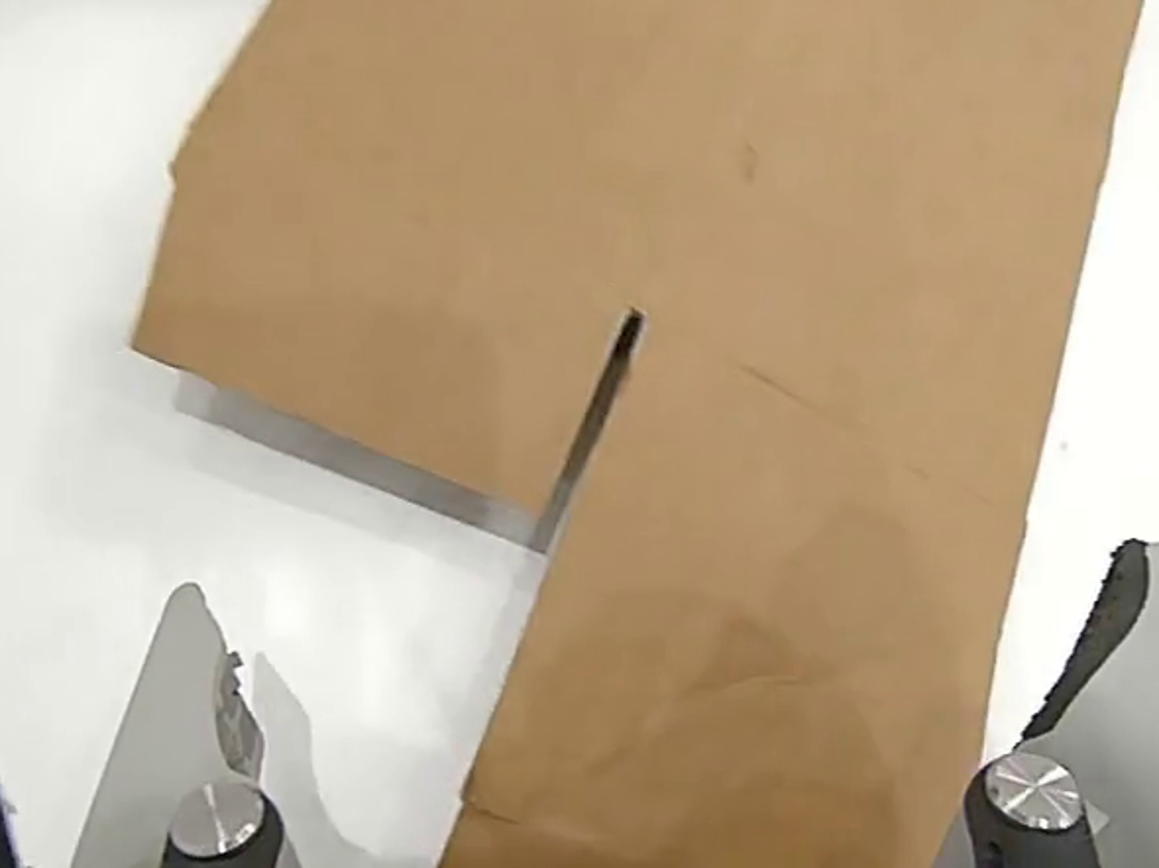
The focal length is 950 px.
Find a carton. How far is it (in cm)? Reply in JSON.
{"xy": [725, 118], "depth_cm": 17.9}
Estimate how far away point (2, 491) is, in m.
0.156
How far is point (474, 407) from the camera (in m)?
0.157
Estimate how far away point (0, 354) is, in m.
0.161
